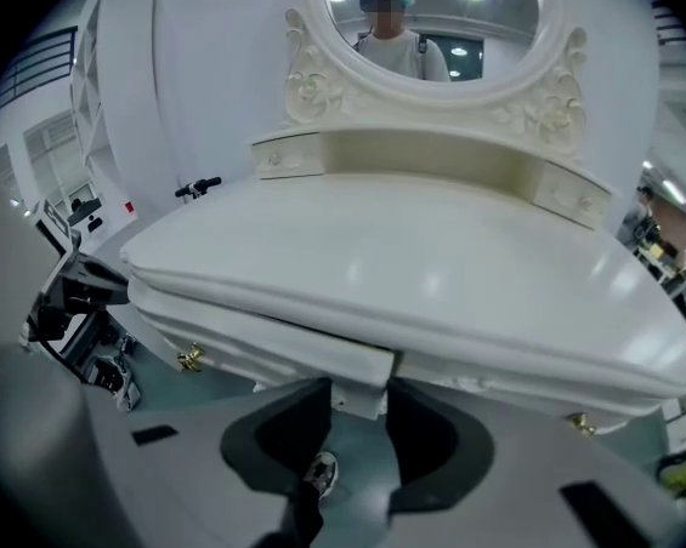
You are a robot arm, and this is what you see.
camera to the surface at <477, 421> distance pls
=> 4.0 cm
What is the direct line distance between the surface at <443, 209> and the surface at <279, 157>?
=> 31.7 cm
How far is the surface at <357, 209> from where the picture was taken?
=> 17.3 cm
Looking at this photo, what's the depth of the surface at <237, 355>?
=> 12.0 cm
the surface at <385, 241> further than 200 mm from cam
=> no
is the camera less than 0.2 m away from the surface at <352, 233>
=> yes
